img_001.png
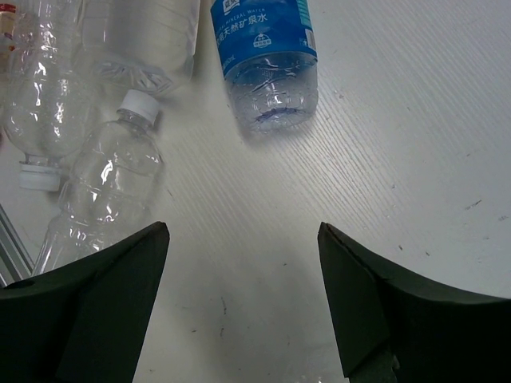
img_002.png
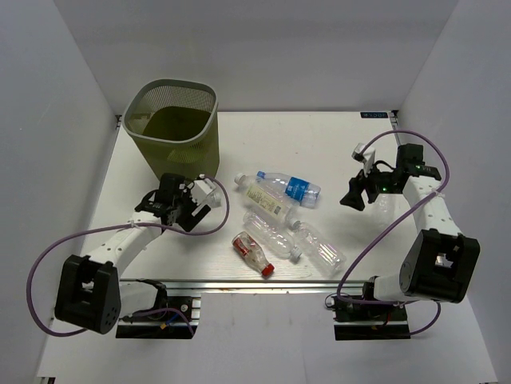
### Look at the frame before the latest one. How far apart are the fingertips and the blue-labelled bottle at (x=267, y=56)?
approx. 0.145 m

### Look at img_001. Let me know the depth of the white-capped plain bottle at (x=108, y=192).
approx. 0.269 m

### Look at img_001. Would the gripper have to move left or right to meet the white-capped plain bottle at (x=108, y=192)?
left

